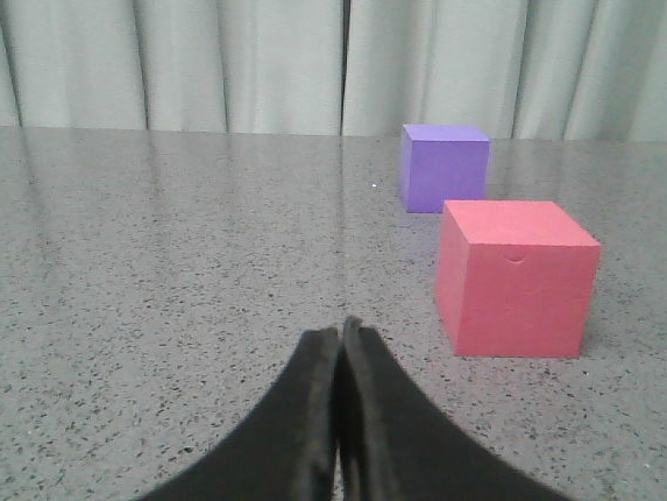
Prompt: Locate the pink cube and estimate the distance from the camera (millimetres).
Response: <511, 276>, 262 mm

